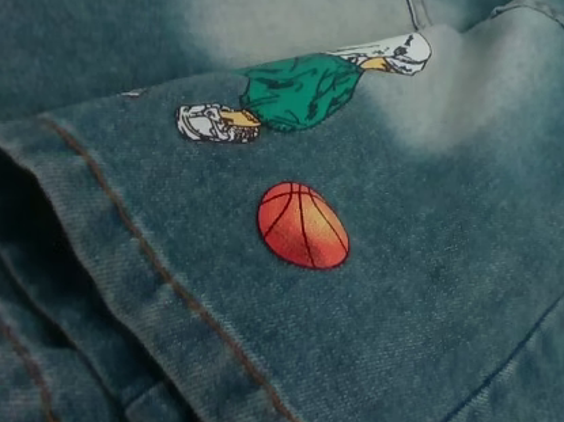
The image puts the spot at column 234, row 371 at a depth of 7.8 in.
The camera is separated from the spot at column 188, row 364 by 7.7 in.
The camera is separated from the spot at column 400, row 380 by 8.9 in.
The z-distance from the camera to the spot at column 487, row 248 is 10.7 in.
